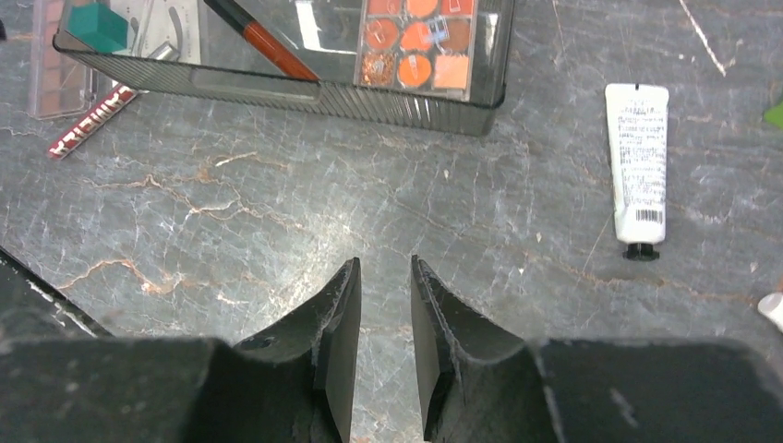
Exercise: find the lateral displacement from the fingertips to the white tube @ (637, 101). Answer in mm. Tell me briefly.
Answer:
159 millimeters to the right, roughly.
Along the approach direction, how far is the lip gloss @ (96, 122) past the fingertips? Answer in mm. Tell me briefly.
Answer:
About 177 millimeters.
The lip gloss @ (96, 122) on the left side of the tool?
Answer:
Yes.
Robot, how far forward along the gripper's axis is the white tube @ (637, 101) from your fingertips? Answer in mm. Tell me briefly.
Answer:
Approximately 137 millimeters.
